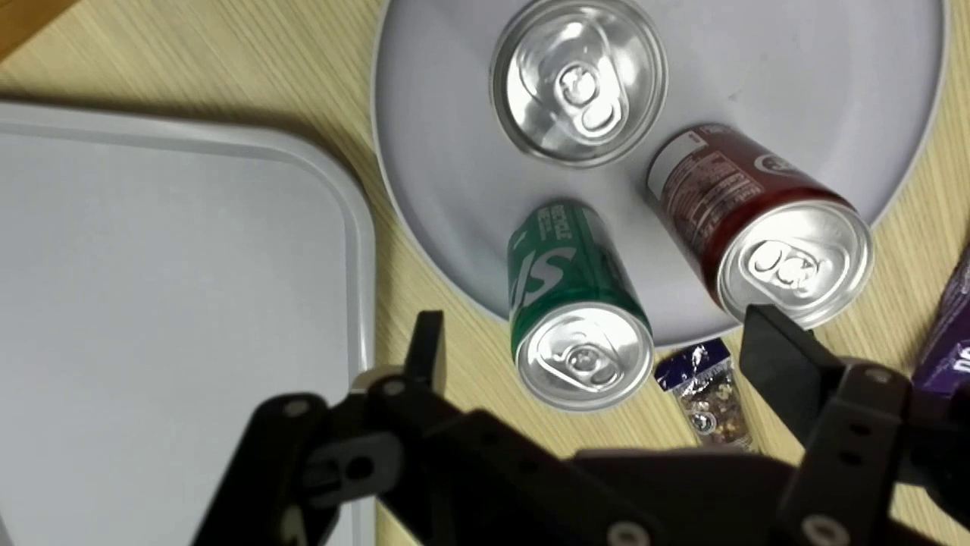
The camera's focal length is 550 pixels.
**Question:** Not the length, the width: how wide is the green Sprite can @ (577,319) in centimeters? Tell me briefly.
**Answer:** Something like 5.2 centimetres.

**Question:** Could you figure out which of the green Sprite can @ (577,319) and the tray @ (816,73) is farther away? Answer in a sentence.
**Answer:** The tray is further.

